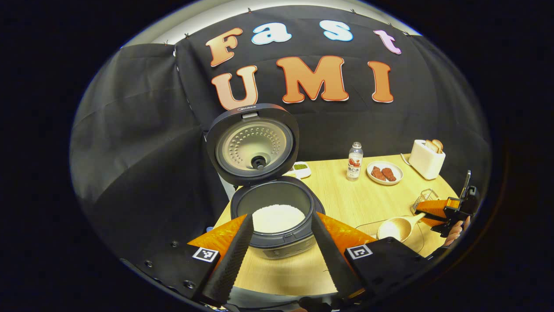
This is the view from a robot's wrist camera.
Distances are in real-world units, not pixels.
Q: What's the as-the-crow-flies distance from the point at (220, 152) to the point at (349, 202)? A rough figure will do. Answer in a sentence.
A: That's roughly 47 centimeters.
Q: Next, the distance between the point at (187, 143) and the point at (251, 140). A rough figure will do. Answer in a sentence.
A: That's roughly 69 centimeters.
Q: The point at (177, 142) or the point at (251, 140), which one's closer? Tell me briefly.
A: The point at (251, 140), it seems.
Q: Estimate how far from the lens the point at (267, 256) is. A rough figure will do. Tell me briefly.
A: 25 centimeters or so.
Q: Give the 3D distance separating the point at (177, 142) and the point at (258, 179). A rough figure will do. Tell me briefly.
A: 65 centimeters
